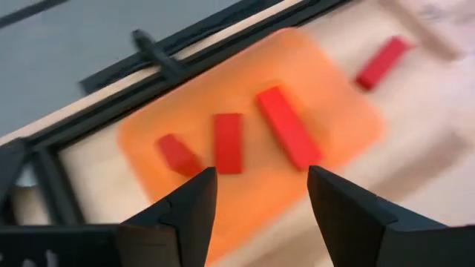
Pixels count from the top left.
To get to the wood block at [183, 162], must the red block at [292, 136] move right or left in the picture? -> Left.
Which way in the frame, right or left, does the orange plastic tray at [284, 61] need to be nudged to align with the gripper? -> Left.
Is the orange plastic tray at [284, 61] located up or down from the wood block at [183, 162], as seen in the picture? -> Up.
